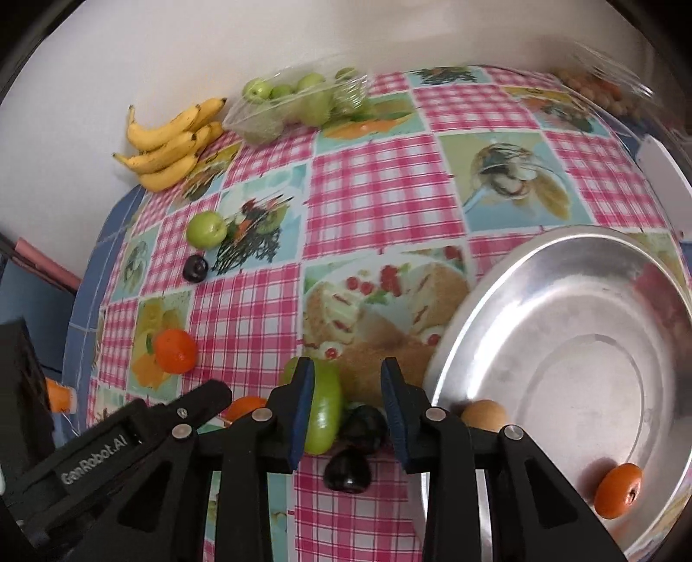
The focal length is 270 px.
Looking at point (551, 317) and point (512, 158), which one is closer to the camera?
point (551, 317)

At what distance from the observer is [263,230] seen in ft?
0.769

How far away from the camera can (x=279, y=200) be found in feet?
0.794

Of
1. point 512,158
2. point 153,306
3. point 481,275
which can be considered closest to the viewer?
point 481,275

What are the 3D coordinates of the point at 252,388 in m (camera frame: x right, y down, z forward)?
(-0.068, 0.067, 0.179)

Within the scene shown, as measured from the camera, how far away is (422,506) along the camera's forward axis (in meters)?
0.092

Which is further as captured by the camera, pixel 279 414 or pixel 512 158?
pixel 512 158

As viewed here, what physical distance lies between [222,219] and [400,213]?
0.551 ft

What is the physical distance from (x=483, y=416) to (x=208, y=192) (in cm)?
37.0

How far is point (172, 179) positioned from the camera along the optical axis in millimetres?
348

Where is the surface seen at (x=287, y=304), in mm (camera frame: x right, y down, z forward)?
(-43, 5, 195)

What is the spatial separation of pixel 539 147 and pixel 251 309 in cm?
30.5

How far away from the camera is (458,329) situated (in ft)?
0.391

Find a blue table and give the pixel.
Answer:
(84,311)

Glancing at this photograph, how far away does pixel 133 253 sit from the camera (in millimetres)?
330

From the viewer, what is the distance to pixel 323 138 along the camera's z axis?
0.258 meters

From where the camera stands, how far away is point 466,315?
12.0 cm

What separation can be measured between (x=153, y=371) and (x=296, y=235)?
0.211 meters
